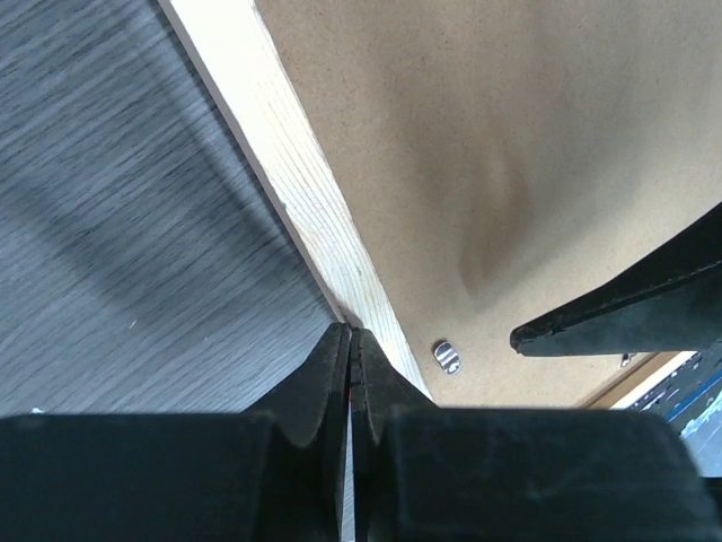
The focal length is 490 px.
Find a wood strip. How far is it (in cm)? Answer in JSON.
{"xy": [220, 28], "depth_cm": 10.1}
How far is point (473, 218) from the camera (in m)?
0.165
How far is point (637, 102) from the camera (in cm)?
17.3
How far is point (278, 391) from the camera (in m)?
0.092
